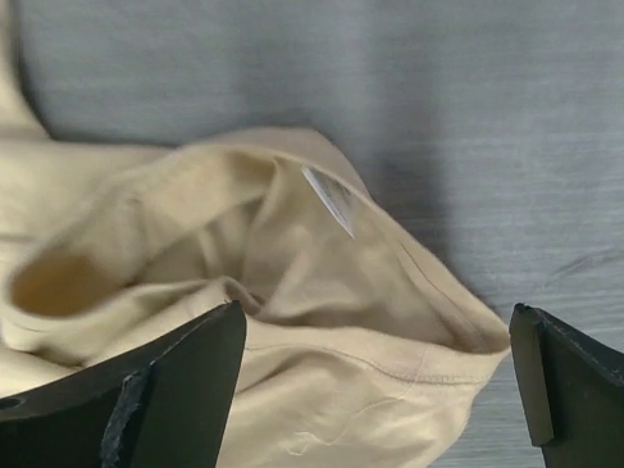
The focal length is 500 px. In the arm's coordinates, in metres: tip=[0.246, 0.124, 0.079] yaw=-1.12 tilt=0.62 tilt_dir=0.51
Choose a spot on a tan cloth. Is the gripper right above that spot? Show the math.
Tan cloth: at (108, 245)
Where the gripper would land: (386, 264)
Gap right in the image ≈ -0.106 m
Gap up in the image ≈ 0.010 m
Image right, in the arm's axes = (cos(yaw), sin(yaw)) = (cos(-1.12), sin(-1.12)) = (0.436, -0.900)
Image up, in the arm's axes = (-sin(yaw), cos(yaw)) = (0.900, 0.436)
Move = gap right × image right + gap up × image up = -0.106 × (0.436, -0.900) + 0.010 × (0.900, 0.436) = (-0.037, 0.100) m
New position = tip + move = (0.246, 0.124) + (-0.037, 0.100) = (0.209, 0.224) m
Distance to move = √((-0.037)² + 0.100²) = 0.107 m
Lined up (within 0.02 m)? 0.107 ≥ 0.02, so no
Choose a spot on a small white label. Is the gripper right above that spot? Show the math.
Small white label: at (332, 194)
Where the gripper would land: (386, 264)
Gap right in the image ≈ -0.021 m
Gap up in the image ≈ 0.031 m
Image right, in the arm's axes = (cos(yaw), sin(yaw)) = (cos(-1.12), sin(-1.12)) = (0.436, -0.900)
Image up, in the arm's axes = (-sin(yaw), cos(yaw)) = (0.900, 0.436)
Move = gap right × image right + gap up × image up = -0.021 × (0.436, -0.900) + 0.031 × (0.900, 0.436) = (0.019, 0.032) m
New position = tip + move = (0.246, 0.124) + (0.019, 0.032) = (0.265, 0.156) m
Distance to move = √(0.019² + 0.032²) = 0.037 m
Lined up (within 0.02 m)? 0.037 ≥ 0.02, so no
